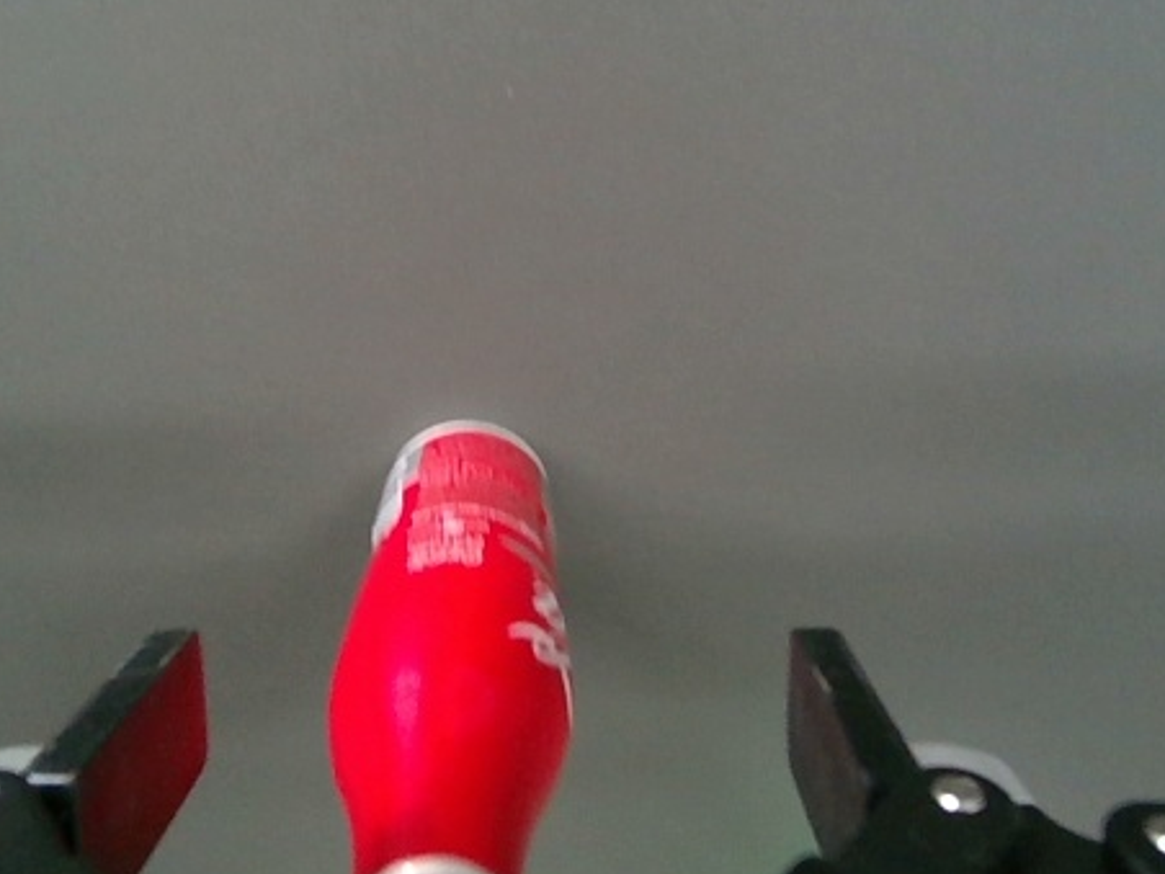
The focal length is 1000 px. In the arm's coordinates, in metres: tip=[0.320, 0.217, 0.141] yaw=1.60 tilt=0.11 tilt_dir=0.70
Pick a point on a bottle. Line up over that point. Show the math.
Bottle: at (454, 681)
Going straight down, the gripper lands at: (484, 375)
Error right in the picture ~ -0.006 m
Error up in the picture ~ -0.021 m
Picture right, in the arm's axes = (cos(yaw), sin(yaw)) = (cos(1.60), sin(1.60)) = (-0.029, 1.000)
Picture up, in the arm's axes = (-sin(yaw), cos(yaw)) = (-1.000, -0.029)
Move = error right * picture right + error up * picture up = -0.006 * (-0.029, 1.000) + (-0.021) * (-1.000, -0.029) = (0.021, -0.005) m
Goal = tip + move = (0.320, 0.217) + (0.021, -0.005) = (0.341, 0.212) m
Distance to move = sqrt(0.021**2 + (-0.005)**2) = 0.022 m
Lined up to begin with (within 0.02 m)? 0.022 >= 0.02, so no
